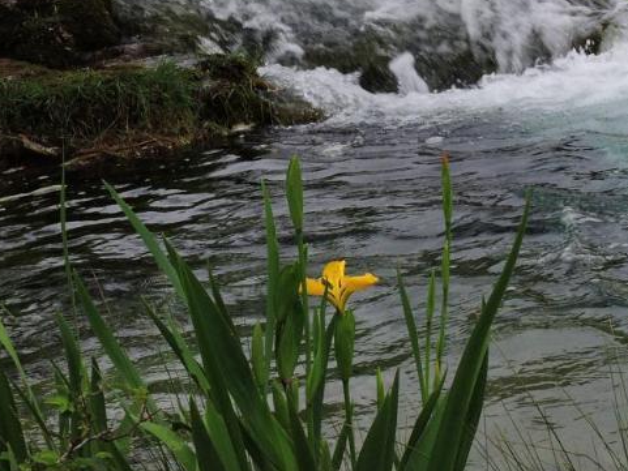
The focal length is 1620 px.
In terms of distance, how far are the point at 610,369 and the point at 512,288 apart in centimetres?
82

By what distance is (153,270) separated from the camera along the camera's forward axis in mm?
5417

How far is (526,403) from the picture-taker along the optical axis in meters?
3.75

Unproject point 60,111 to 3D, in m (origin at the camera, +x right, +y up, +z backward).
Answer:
(-1.07, 0.53, -7.00)

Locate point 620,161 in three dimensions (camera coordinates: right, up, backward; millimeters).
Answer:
(1143, 274, -5965)

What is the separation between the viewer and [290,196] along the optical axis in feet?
6.25

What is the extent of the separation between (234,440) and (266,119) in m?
5.36

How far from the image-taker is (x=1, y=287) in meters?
5.34

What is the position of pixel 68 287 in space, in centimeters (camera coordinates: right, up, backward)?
(-74, -16, -506)

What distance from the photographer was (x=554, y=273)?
15.8 ft

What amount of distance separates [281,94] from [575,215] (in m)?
2.32

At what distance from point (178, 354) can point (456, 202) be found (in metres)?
3.73

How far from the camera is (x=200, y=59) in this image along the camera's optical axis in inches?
292

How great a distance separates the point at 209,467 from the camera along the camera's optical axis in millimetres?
1784

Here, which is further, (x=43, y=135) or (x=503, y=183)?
(x=43, y=135)

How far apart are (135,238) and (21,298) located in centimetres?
69

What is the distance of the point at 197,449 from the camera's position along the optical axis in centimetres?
176

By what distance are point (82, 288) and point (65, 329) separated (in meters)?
0.07

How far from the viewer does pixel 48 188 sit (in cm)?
651
